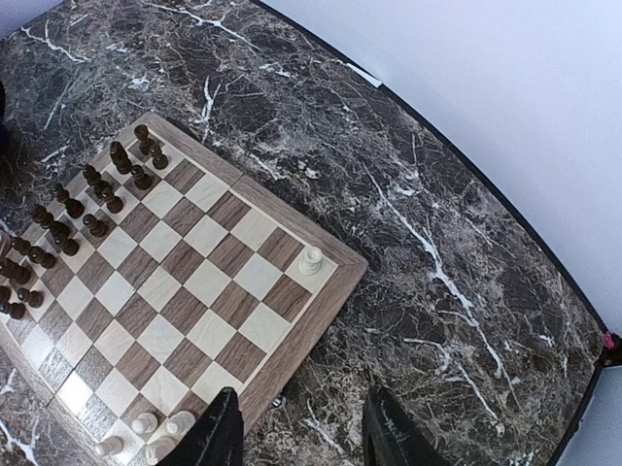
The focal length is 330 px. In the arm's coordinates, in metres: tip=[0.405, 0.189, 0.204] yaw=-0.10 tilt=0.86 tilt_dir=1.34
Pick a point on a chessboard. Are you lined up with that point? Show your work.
Chessboard: pixel (180, 306)
Spot straight below the gripper: (272, 382)
Error right in the image ≈ -0.077 m
Error up in the image ≈ 0.058 m
Image right, in the arm's axes = (cos(yaw), sin(yaw)) = (cos(-0.10), sin(-0.10)) = (0.995, -0.100)
Image up, in the arm's axes = (-sin(yaw), cos(yaw)) = (0.100, 0.995)
Move = error right * image right + error up * image up = -0.077 * (0.995, -0.100) + 0.058 * (0.100, 0.995) = (-0.071, 0.065) m
Target = tip + move = (0.405, 0.189) + (-0.071, 0.065) = (0.334, 0.254) m
Distance to move = sqrt((-0.071)^2 + 0.065^2) = 0.096 m
Lined up (within 0.02 m)? 0.096 >= 0.02, so no
